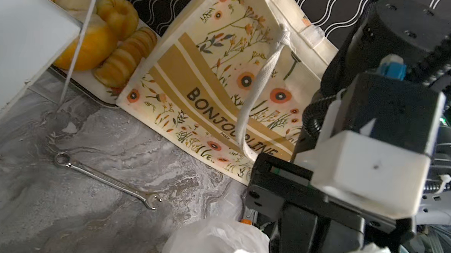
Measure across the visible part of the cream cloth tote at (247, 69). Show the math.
Actual span ≈ 34.9 cm
Opposite edges: (184, 151), (297, 6)
Span in pixels = √((297 - 184)² + (151 - 6)²) = 184 px
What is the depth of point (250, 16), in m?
0.332
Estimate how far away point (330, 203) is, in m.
0.158
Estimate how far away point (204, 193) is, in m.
0.523
